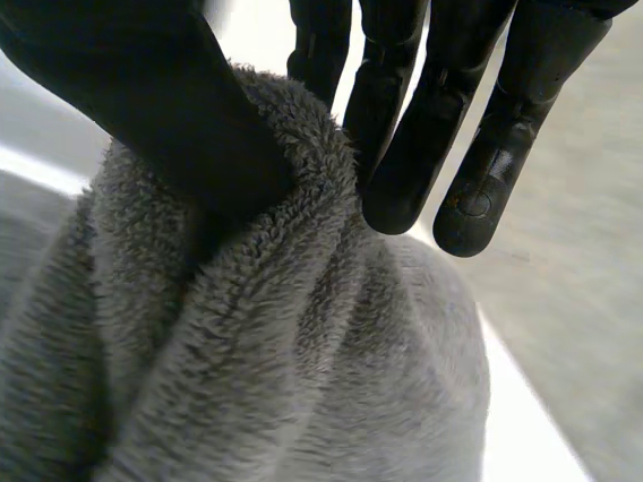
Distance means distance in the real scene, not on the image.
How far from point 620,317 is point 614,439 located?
5.98 inches

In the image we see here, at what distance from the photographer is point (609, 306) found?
58.2 cm

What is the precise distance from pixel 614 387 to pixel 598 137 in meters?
0.354

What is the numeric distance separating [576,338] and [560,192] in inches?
8.55

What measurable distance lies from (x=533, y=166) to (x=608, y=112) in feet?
0.409

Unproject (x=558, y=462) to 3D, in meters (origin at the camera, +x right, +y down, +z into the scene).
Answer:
(0.274, 0.256, 0.505)

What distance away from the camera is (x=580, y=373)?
0.584m

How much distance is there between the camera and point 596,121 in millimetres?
657

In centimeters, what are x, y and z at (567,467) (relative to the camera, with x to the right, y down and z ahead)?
(29.0, 26.7, 51.5)

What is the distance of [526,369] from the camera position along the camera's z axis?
629 mm

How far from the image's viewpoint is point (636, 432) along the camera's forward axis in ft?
1.729

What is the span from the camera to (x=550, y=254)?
0.651 meters

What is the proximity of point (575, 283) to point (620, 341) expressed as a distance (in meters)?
0.093

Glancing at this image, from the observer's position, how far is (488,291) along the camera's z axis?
0.700 metres

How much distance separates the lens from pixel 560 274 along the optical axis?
634 millimetres

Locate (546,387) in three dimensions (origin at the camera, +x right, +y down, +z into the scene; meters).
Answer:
(0.310, 0.203, 0.607)

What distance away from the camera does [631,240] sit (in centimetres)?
58.6

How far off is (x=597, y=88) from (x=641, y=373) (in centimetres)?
41.7
